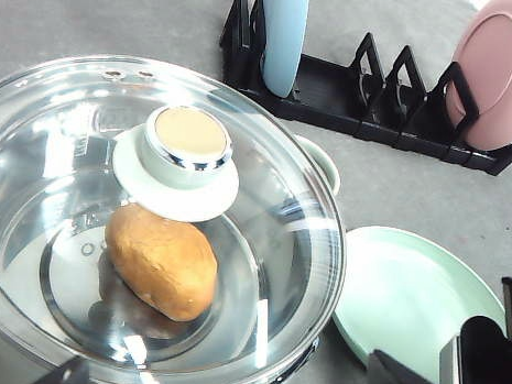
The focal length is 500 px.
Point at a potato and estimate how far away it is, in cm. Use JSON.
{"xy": [161, 261], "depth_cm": 32.6}
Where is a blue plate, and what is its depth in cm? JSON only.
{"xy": [286, 32], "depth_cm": 49.2}
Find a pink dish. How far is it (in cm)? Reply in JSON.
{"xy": [508, 59], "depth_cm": 59.6}
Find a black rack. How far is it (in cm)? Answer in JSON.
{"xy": [365, 98], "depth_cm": 65.8}
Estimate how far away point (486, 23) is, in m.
0.640
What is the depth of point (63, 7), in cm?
59.7
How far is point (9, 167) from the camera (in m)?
0.315
